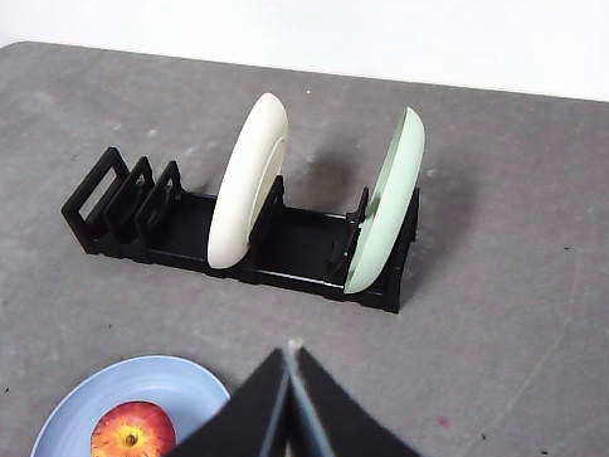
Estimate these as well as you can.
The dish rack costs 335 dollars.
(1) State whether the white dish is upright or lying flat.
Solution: upright
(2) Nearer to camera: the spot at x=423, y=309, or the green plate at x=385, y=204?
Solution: The green plate at x=385, y=204.
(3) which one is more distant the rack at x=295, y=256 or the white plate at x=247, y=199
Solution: The rack.
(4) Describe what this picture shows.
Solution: A black rack holds a white dish and a pale green dish on a grey surface, with a red apple on a blue plate in front and a dark gripper at the bottom edge.
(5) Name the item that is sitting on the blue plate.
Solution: a red apple
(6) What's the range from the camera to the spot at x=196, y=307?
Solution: 25.4 inches.
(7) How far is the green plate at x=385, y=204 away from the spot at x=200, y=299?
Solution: 10.6 inches.
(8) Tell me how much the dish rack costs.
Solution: 335 dollars
